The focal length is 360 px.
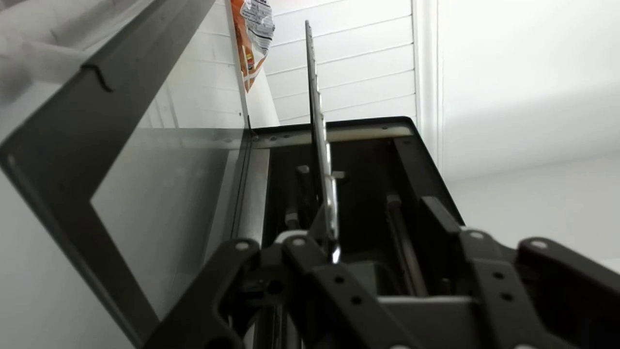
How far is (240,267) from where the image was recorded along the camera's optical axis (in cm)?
10.7

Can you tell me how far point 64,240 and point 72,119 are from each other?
0.031m

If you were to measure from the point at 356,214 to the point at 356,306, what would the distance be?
1.304ft

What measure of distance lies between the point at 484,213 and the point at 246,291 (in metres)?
1.269

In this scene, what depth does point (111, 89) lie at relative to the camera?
0.110 m

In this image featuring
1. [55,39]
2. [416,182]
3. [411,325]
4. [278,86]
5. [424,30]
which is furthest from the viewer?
[278,86]

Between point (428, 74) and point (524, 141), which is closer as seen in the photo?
point (428, 74)

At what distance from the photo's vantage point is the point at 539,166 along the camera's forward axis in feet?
4.310

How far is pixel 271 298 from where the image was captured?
11.7 cm

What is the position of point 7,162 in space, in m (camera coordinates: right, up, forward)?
(-0.062, 0.003, 0.073)

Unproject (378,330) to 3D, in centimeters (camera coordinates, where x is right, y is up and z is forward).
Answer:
(1.4, -3.2, 7.4)

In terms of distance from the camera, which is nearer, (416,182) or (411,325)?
(411,325)

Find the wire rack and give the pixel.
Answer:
(324,146)

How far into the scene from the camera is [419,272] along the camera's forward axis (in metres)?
0.363

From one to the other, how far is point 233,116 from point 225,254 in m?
0.240

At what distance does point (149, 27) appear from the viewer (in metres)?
0.141

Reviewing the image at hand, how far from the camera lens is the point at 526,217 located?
3.820 feet

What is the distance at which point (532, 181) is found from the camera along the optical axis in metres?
1.270
